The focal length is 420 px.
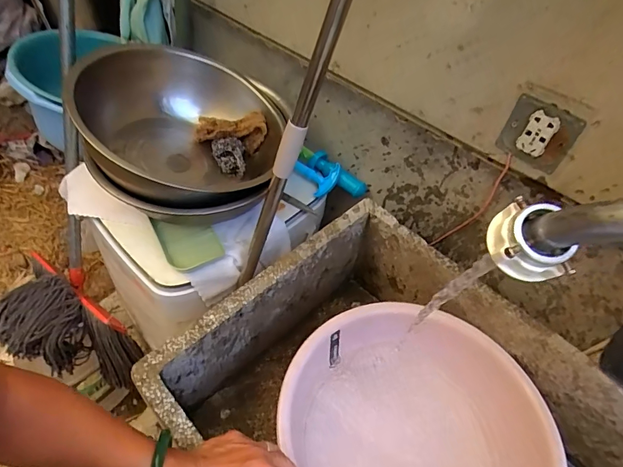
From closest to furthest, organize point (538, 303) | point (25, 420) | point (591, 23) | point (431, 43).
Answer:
point (25, 420) < point (591, 23) < point (431, 43) < point (538, 303)

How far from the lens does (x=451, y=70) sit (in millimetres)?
599

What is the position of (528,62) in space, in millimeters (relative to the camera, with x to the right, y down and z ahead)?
(258, -205, 522)

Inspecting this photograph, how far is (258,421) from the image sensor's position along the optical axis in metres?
0.70

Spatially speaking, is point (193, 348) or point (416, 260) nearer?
point (193, 348)

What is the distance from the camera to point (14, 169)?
166.7cm

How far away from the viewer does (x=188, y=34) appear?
1.00 metres

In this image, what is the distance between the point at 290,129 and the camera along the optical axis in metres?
0.53

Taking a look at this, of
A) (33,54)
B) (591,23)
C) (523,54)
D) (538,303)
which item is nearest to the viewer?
(591,23)

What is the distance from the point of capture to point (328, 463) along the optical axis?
0.63 meters

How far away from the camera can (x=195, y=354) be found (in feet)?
1.86

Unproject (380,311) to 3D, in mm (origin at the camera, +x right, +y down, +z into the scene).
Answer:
(111, 127, 694)

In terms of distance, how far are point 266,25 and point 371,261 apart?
0.50 meters

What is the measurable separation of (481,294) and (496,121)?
0.834ft

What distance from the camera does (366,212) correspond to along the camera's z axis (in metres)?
0.74

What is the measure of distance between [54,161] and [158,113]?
49.11 inches

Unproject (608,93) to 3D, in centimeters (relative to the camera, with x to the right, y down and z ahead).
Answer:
(32.5, -15.4, 48.5)

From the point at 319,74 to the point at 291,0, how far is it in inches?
13.41

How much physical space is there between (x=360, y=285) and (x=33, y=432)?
0.65 meters

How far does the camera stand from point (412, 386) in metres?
0.70

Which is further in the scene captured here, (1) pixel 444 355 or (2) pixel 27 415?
(1) pixel 444 355

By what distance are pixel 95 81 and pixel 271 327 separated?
49.1 cm

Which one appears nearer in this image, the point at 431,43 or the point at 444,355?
the point at 431,43
